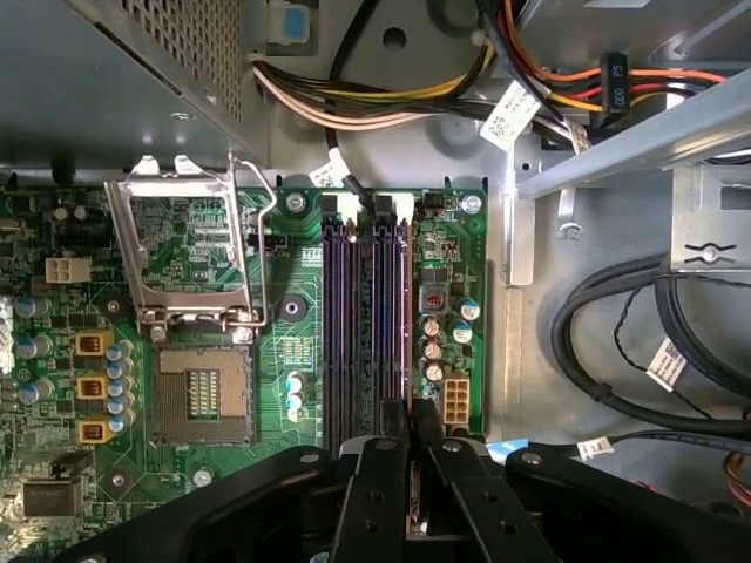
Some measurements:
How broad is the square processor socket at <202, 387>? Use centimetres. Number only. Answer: 4.1
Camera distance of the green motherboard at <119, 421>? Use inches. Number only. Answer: 7.5
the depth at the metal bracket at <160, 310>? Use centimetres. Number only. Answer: 18.6
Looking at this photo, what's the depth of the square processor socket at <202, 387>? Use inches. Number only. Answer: 7.6
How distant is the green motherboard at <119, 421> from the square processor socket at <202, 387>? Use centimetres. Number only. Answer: 3.6
